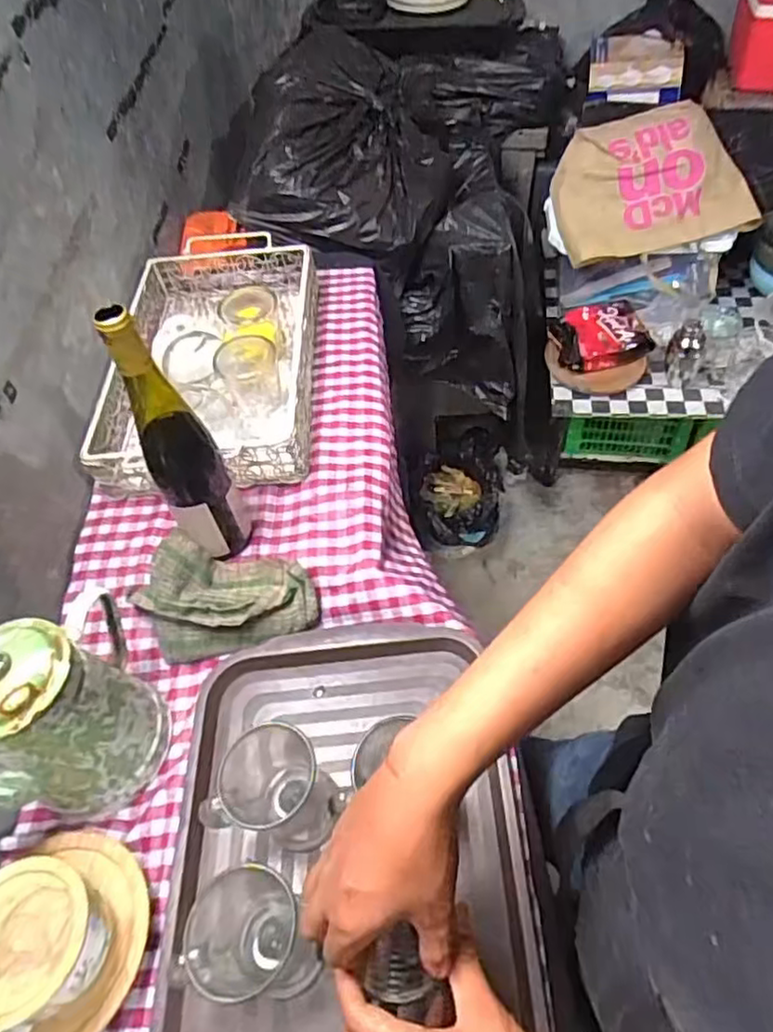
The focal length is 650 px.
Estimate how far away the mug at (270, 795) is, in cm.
57.0
